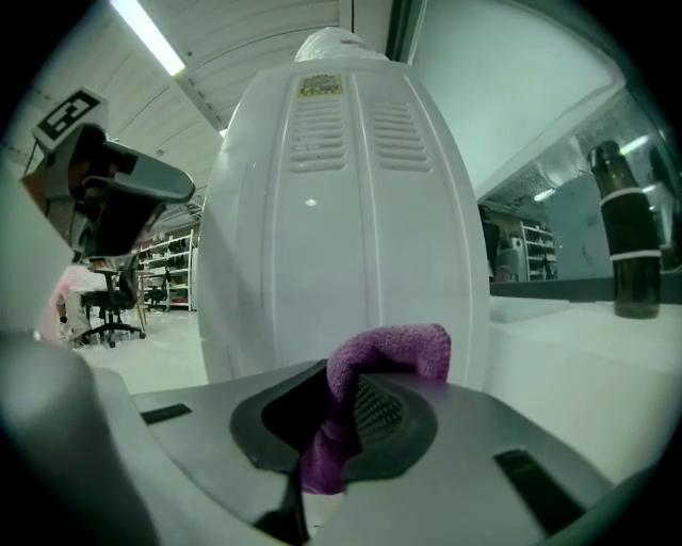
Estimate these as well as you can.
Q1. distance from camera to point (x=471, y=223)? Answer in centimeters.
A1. about 11.9 cm

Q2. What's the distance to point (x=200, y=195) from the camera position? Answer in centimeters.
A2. about 278.3 cm

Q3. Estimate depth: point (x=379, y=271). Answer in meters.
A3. about 0.119 m

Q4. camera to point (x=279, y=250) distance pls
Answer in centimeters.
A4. about 12.1 cm

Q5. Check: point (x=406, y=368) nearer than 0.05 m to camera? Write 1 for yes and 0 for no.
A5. 0

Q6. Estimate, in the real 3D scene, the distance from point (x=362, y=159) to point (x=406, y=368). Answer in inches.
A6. about 6.4 in

